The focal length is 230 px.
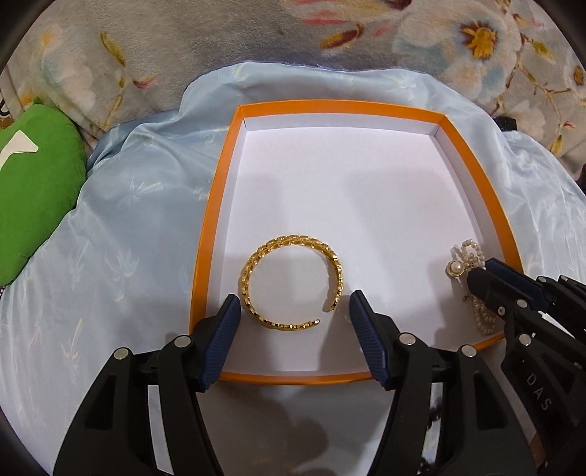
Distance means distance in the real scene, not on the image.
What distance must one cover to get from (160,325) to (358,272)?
13.0cm

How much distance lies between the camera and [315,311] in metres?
0.121

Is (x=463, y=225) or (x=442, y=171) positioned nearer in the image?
(x=463, y=225)

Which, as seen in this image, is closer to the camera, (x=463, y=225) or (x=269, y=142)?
(x=463, y=225)

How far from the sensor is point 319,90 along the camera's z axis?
7.54 inches

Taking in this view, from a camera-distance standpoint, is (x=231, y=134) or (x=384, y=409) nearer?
(x=384, y=409)

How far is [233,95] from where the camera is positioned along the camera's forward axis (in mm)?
195

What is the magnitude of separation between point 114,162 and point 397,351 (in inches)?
13.66

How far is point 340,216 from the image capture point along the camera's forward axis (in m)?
0.151

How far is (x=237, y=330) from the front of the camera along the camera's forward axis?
4.59 inches

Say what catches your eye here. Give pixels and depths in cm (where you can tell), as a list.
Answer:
- gold bangle (293, 282)
- pale blue satin cloth (121, 227): 15.8 cm
- grey floral blanket (220, 48)
- green cushion (37, 190)
- orange box (205, 234): 11.8 cm

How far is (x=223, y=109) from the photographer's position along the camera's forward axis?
20.5cm

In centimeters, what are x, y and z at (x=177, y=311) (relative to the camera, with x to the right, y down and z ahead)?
(-7.3, 4.7, 12.4)

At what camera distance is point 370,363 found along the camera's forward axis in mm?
78

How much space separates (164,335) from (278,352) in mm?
72

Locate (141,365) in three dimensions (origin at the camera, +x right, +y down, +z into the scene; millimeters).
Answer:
(-58, 49, 62)

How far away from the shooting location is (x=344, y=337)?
0.112 m

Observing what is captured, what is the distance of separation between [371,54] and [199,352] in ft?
1.057
